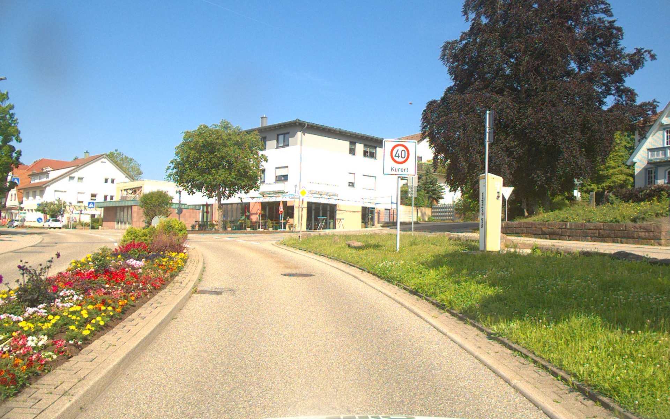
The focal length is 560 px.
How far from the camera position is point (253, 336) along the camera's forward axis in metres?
6.92

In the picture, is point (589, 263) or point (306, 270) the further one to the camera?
point (306, 270)

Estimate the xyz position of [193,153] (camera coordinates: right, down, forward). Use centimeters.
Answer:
(-1086, -370, 4156)

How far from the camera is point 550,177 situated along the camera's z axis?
111 ft

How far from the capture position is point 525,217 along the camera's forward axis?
36.0m

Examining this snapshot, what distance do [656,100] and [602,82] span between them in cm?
339

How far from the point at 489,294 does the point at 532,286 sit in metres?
0.65

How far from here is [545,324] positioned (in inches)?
252

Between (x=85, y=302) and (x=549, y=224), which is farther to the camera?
(x=549, y=224)

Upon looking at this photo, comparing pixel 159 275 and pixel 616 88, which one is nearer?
pixel 159 275

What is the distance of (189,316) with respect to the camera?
817 centimetres

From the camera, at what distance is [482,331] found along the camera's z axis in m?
7.05

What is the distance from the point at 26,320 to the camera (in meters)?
5.78

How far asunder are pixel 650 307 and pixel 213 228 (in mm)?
42540

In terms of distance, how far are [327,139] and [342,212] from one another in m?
6.46

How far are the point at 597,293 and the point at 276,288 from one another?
6100mm

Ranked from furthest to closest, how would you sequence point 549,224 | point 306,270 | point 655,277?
point 549,224 > point 306,270 > point 655,277

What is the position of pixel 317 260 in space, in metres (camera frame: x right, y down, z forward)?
(-0.73, 1.66, 18.07)

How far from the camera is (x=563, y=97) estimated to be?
3376cm

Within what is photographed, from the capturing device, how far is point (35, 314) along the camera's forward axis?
5.86 meters

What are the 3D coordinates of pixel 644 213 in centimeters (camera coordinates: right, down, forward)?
(1464, 32, 2715)

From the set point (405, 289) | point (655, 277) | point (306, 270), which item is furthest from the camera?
point (306, 270)

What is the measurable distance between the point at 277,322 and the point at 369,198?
46643 mm
